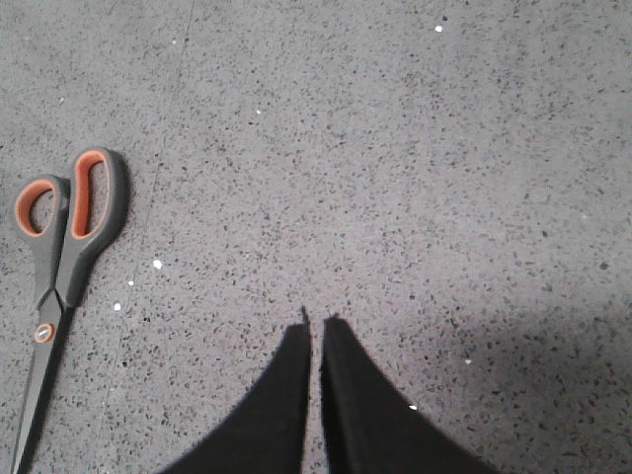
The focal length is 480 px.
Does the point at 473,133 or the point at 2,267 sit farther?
the point at 2,267

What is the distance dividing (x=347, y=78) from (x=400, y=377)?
0.588 feet

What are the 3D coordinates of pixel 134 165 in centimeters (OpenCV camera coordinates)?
(-11.9, -3.9, 31.2)

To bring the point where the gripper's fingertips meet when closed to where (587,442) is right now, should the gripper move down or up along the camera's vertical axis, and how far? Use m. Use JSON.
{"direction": "down", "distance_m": 0.051}

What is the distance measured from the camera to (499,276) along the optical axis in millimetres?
223

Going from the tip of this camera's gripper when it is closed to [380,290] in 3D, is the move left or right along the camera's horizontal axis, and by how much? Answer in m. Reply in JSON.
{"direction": "right", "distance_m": 0.029}

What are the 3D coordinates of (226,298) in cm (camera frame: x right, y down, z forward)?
(-4.9, 3.8, 25.4)

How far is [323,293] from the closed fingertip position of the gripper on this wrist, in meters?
0.12

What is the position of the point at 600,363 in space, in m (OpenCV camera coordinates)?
(0.114, 0.056, 0.197)

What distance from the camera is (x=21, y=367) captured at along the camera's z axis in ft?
0.88

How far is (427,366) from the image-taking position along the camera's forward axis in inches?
8.43

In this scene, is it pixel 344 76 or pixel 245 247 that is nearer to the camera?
pixel 245 247

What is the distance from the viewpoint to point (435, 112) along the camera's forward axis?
0.886ft

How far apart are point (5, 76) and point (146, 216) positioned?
21.3 cm

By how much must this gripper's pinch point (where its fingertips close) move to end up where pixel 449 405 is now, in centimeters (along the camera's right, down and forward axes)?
(5.4, 4.4, 8.8)

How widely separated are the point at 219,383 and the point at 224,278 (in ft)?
0.18

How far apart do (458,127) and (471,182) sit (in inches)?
1.36

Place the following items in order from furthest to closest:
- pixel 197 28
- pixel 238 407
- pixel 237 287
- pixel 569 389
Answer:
pixel 197 28
pixel 237 287
pixel 569 389
pixel 238 407

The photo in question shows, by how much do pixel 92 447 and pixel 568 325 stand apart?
0.23 metres

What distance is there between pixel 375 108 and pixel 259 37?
110mm

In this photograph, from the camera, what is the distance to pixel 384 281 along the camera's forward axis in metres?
0.24

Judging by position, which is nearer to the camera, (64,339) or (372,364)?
(372,364)

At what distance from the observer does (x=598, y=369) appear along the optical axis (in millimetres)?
197

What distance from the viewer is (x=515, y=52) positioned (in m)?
0.27

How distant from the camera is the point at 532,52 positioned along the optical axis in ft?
0.89

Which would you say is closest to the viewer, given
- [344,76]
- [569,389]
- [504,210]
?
[569,389]

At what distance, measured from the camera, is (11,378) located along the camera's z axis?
0.27 m
